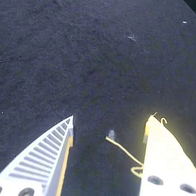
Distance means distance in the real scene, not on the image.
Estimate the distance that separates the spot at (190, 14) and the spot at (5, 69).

35.8cm.

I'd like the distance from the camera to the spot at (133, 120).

21.8cm.

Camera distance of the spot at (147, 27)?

29.6cm.

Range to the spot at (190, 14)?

36.8cm.

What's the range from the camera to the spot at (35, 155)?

9.5cm.

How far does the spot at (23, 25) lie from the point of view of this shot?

20.8cm.

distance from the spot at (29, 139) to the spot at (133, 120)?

11.6cm.

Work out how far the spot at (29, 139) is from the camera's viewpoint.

16.6cm.

